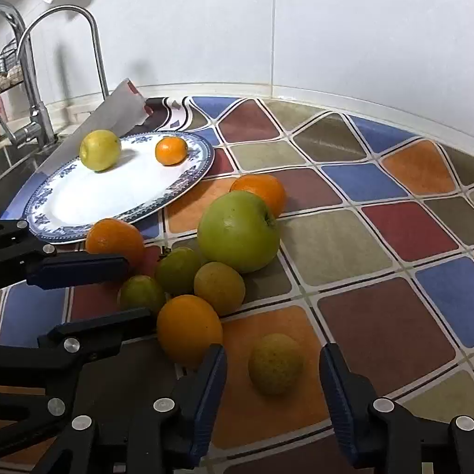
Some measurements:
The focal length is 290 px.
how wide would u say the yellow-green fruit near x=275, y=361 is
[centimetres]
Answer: ~2.4 cm
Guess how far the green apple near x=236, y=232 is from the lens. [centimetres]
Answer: ~15.0 cm
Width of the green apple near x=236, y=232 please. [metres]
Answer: ~0.048 m
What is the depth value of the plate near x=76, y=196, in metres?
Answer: ~0.243 m
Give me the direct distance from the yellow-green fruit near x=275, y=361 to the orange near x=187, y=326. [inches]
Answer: ~1.7 in
